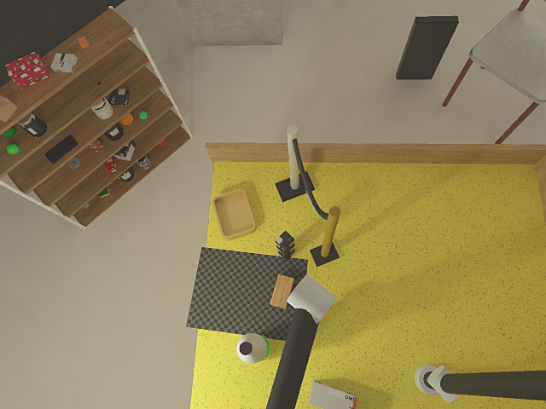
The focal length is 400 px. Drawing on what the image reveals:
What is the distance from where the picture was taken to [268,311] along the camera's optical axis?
1259mm

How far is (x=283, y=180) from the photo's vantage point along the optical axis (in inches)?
54.68

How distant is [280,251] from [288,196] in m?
0.217

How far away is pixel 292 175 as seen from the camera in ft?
4.134

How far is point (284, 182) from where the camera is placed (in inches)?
54.48

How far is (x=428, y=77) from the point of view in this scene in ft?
8.176

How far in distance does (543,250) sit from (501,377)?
0.694 metres

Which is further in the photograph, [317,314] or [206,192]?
[206,192]

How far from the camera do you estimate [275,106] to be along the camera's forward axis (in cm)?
252.7

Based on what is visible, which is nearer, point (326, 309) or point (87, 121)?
point (326, 309)

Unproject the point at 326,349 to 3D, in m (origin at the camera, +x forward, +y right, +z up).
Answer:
(1.210, 0.161, -0.437)

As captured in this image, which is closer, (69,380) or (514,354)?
(514,354)

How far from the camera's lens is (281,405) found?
616mm

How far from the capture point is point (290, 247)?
3.916ft

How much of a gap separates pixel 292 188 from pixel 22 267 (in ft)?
5.871

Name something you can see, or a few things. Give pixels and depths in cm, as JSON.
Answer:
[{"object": "block", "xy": [281, 291], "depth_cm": 123.7}, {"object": "box", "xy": [331, 397], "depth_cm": 110.3}, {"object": "bottle", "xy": [255, 348], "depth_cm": 100.2}]

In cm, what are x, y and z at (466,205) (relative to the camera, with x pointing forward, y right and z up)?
(132.9, 63.9, -0.4)

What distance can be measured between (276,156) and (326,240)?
0.413m
